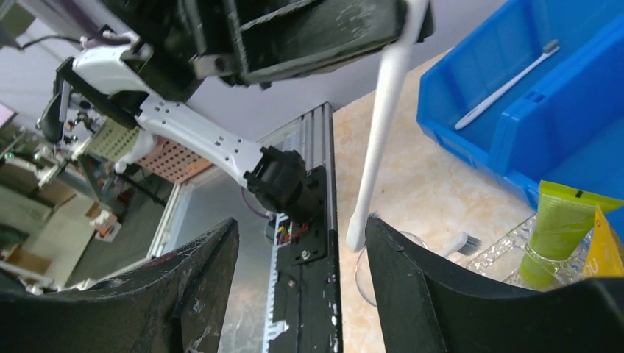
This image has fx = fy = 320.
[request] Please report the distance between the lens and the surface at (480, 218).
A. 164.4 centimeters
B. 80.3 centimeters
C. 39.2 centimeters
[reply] C
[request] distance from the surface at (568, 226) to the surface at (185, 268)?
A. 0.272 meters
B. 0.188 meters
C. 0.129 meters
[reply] A
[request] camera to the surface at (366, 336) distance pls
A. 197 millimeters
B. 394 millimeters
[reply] B
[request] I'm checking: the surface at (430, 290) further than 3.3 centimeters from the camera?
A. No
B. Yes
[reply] B
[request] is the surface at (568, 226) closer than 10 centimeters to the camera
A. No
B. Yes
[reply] A
